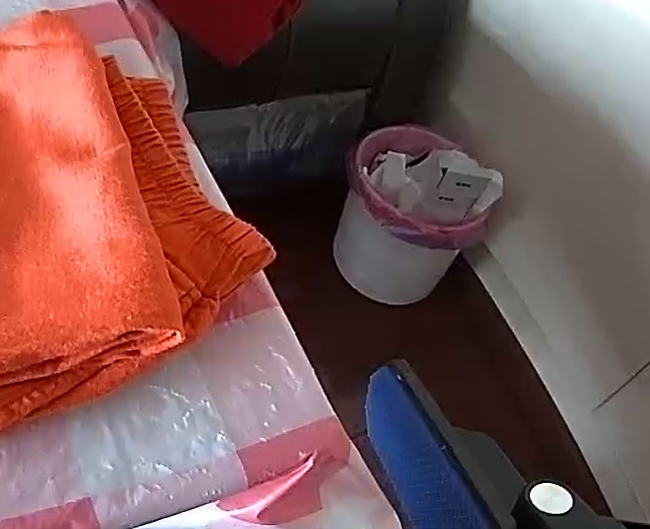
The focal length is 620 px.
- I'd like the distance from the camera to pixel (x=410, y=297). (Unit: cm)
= 105.1
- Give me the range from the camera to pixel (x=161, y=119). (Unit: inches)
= 11.4
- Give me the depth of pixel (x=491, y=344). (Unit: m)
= 1.078
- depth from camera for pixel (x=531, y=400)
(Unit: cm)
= 101.9
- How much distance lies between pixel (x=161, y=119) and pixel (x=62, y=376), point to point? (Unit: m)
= 0.143
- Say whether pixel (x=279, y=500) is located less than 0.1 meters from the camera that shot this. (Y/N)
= N
